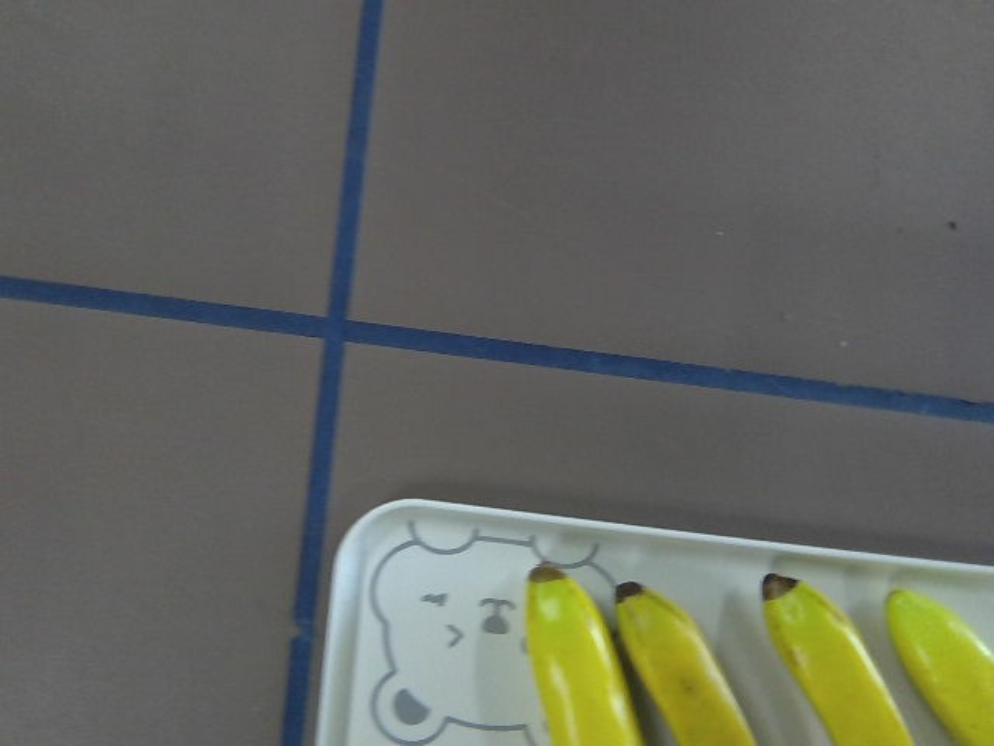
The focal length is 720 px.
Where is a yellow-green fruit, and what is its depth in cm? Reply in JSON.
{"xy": [663, 644], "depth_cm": 29.8}
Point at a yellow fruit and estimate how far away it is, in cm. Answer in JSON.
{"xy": [581, 683], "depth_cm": 29.4}
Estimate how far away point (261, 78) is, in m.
0.34
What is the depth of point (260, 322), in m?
0.33
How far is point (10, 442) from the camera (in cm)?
32.4
